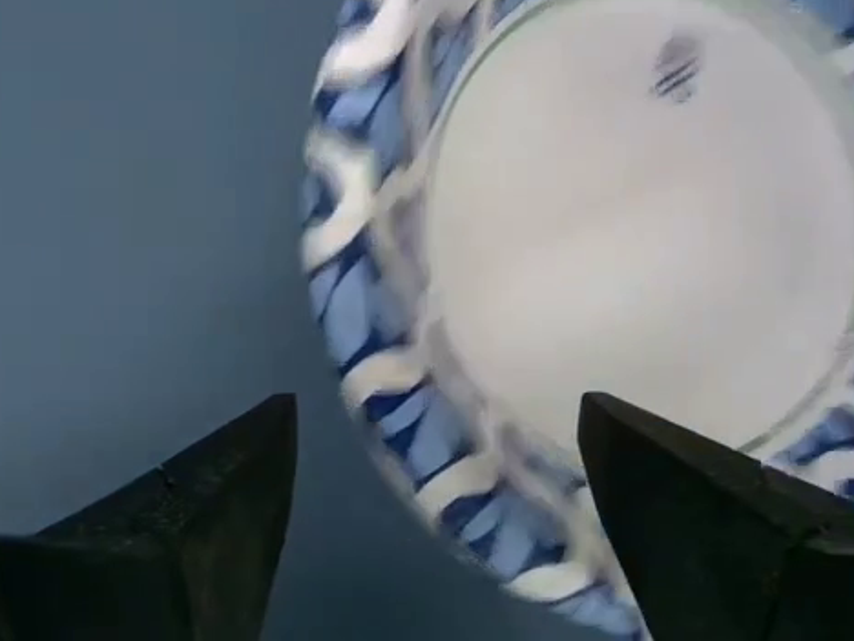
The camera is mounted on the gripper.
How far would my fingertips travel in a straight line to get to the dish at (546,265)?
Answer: approx. 66 mm
